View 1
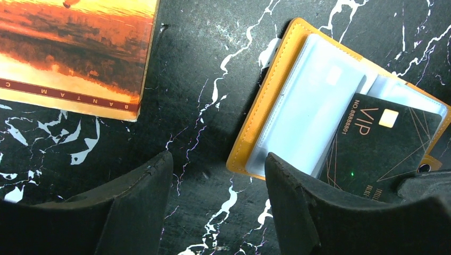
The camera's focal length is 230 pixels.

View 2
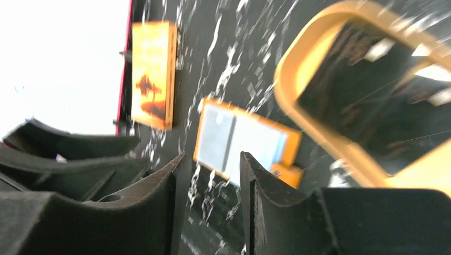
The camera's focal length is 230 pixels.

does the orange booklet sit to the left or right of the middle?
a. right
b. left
b.
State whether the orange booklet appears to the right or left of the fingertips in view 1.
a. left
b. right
a.
